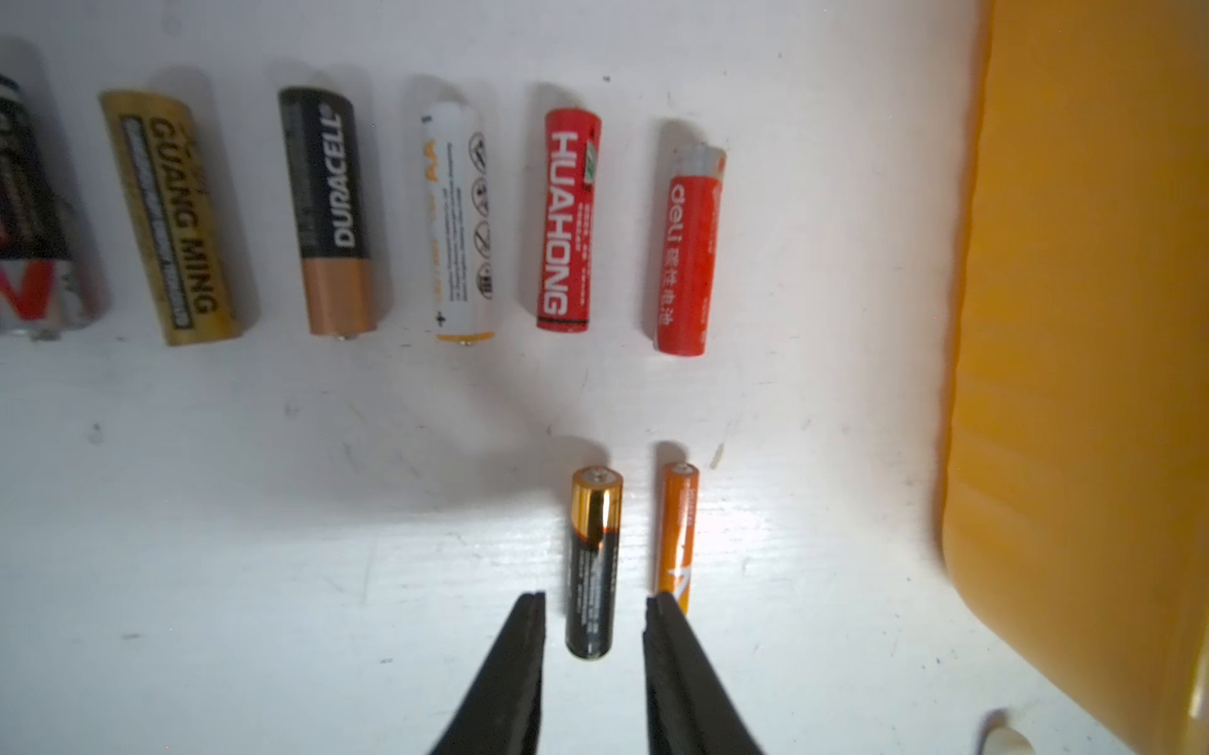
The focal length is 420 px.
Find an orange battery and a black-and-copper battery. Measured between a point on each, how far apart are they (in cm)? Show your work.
Orange battery: at (678, 530), depth ≈ 11.9 cm
Black-and-copper battery: at (593, 561), depth ≈ 11.3 cm
Difference across the image ≈ 2.4 cm
Depth difference = 11.9 − 11.3 = 0.6 cm
Total distance = √(difference across the image² + depth difference²) = √(2.4² + 0.6²) = 2.5 cm
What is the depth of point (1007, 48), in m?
0.11
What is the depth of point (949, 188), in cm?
12.3
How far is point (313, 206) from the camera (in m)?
0.09
